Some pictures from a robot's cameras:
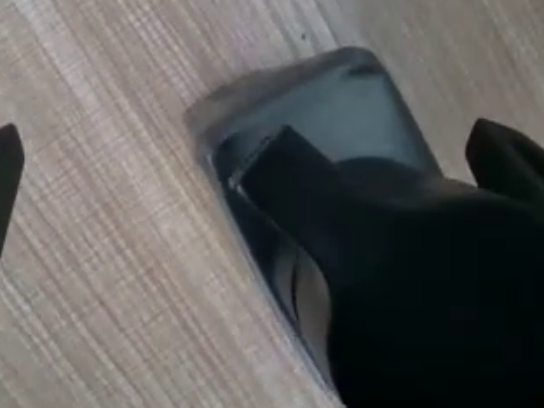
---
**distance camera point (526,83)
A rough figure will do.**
roughly 0.19 meters

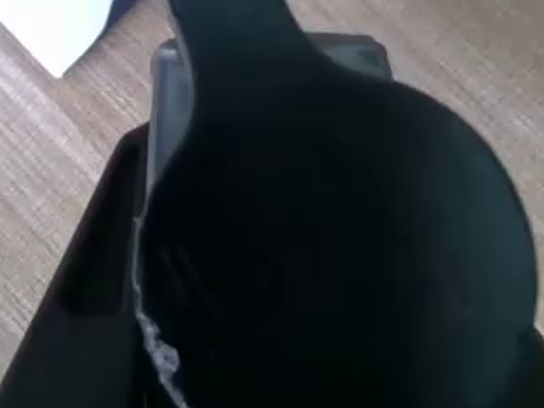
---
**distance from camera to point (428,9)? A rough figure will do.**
roughly 0.22 meters

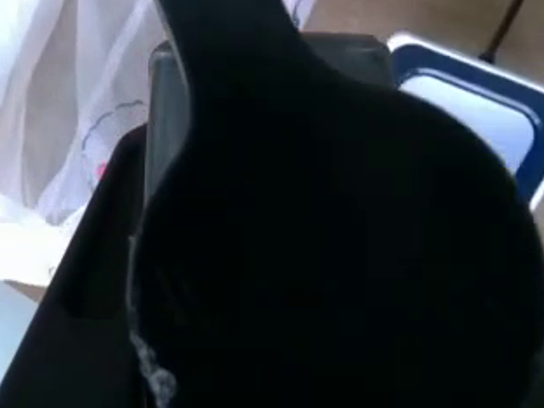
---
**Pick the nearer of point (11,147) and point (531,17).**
point (531,17)

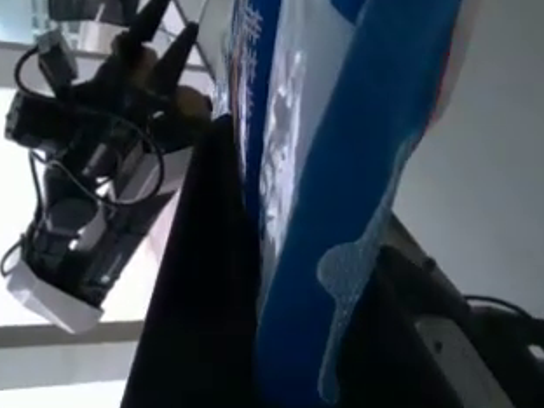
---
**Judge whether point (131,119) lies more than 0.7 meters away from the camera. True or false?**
false

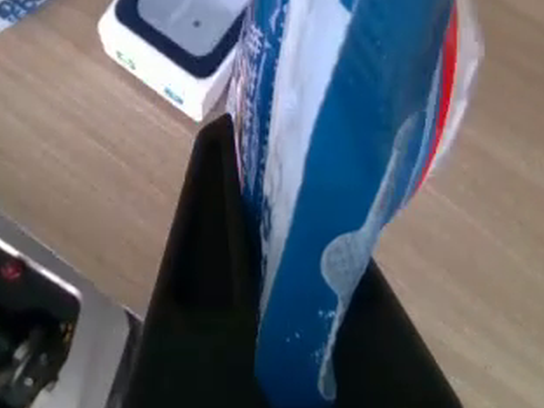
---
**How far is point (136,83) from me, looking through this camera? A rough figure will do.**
roughly 0.42 meters

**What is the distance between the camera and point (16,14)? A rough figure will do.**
roughly 0.40 meters

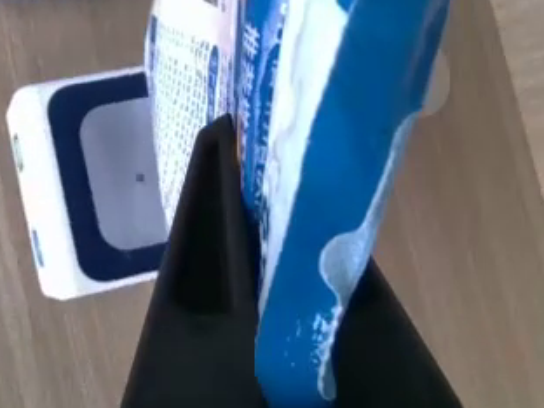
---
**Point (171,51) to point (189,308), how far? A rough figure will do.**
roughly 0.08 meters

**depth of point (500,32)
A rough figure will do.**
roughly 0.37 meters

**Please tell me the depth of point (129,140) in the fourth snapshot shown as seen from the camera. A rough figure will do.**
roughly 0.58 meters

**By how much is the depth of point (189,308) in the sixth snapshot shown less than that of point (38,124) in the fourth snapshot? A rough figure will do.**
0.46 meters

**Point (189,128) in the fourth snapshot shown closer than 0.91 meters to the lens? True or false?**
true

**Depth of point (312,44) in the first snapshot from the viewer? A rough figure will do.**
roughly 0.18 meters

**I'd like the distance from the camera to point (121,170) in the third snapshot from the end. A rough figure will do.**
roughly 0.59 meters

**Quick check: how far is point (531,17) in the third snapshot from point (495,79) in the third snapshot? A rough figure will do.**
roughly 0.05 meters

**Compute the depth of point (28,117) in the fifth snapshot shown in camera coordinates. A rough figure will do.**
roughly 0.41 meters

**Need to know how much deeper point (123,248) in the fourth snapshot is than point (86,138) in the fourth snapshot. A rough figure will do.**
roughly 0.09 meters

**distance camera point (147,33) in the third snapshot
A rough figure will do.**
roughly 0.36 meters

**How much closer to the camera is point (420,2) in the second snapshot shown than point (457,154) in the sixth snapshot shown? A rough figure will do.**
0.15 meters

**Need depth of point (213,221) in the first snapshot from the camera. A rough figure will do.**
roughly 0.19 meters

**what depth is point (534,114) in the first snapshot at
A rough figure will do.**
roughly 0.19 meters

